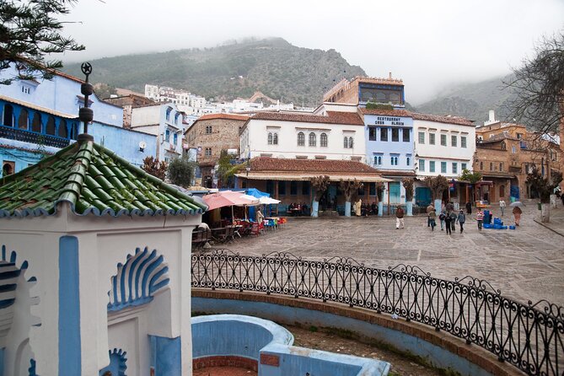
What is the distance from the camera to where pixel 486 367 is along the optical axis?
5523 mm

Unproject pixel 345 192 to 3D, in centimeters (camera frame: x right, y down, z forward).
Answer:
(559, 41, 3462)

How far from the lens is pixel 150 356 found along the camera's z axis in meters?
4.14

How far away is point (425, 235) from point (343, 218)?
12.6 meters

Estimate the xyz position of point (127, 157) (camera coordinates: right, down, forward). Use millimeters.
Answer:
(-12263, -2446, 31156)

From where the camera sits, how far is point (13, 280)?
3.59m

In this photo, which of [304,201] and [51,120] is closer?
[51,120]

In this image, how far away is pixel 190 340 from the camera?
4336mm

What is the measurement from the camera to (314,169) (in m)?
36.7

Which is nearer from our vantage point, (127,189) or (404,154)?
(127,189)

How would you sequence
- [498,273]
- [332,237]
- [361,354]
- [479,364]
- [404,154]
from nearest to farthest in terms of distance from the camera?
[479,364], [361,354], [498,273], [332,237], [404,154]

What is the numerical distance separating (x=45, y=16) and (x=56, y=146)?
64.3 feet

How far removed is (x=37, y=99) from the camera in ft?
83.6

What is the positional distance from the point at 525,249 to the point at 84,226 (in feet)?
57.2

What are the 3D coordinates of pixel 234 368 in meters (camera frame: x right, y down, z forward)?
(-0.87, 3.33, 7.21)

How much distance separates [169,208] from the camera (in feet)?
12.6

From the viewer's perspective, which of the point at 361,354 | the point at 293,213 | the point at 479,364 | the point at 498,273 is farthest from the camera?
the point at 293,213

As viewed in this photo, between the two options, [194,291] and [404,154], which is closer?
[194,291]

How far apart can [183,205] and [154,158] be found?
108 feet

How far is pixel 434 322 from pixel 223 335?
3.81 meters

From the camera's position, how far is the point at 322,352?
5.86 metres

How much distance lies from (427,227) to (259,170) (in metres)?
15.4

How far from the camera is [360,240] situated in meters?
19.5
